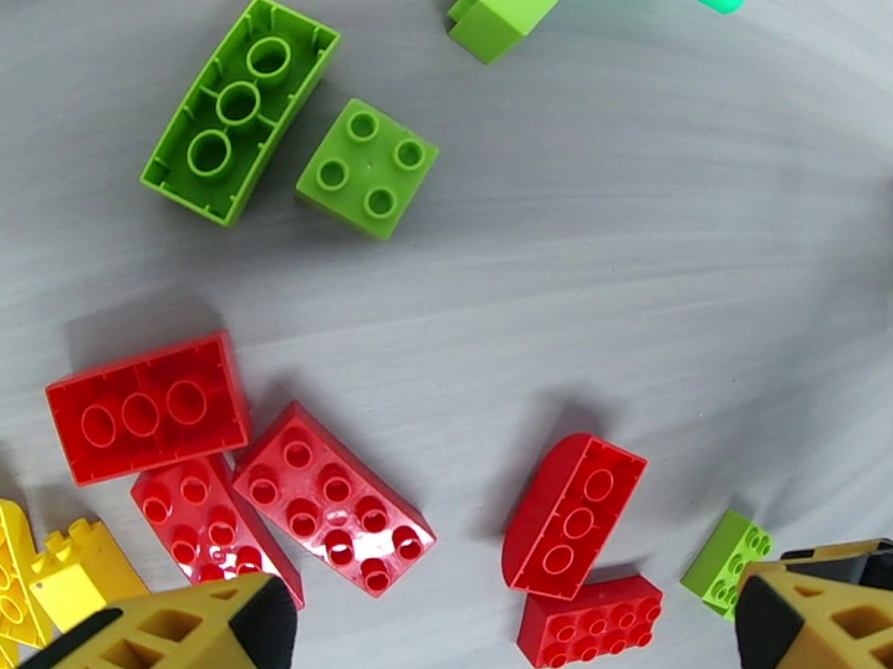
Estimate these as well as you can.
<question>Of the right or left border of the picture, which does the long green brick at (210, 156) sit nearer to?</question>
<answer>left</answer>
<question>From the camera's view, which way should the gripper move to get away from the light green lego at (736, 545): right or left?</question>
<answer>left</answer>
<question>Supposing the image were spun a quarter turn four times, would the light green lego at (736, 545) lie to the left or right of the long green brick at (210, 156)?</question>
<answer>right</answer>
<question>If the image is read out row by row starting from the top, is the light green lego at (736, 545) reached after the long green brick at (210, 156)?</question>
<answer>yes</answer>
